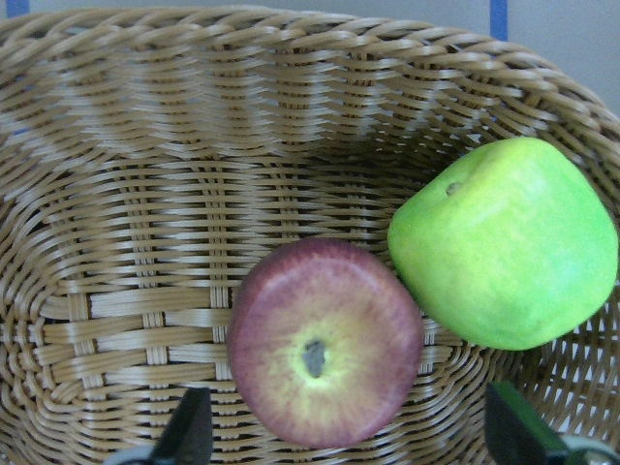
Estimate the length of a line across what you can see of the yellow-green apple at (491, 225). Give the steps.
Actual span ~ 7.9 cm
Endpoints: (450, 165), (566, 333)
Span in the image = sqrt((566 - 450)**2 + (333 - 165)**2) = 204 px
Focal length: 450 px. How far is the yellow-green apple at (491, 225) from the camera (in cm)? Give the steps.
Depth = focal length * actual span / span in the image = 450 * 7.9 / 204 = 17.4 cm
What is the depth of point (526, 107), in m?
0.184
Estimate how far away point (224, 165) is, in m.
0.215
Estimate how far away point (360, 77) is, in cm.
18.0
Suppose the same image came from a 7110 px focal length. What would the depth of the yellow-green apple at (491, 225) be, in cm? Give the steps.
Depth = focal length * actual span / span in the image = 7110 * 7.9 / 204 = 275.3 cm
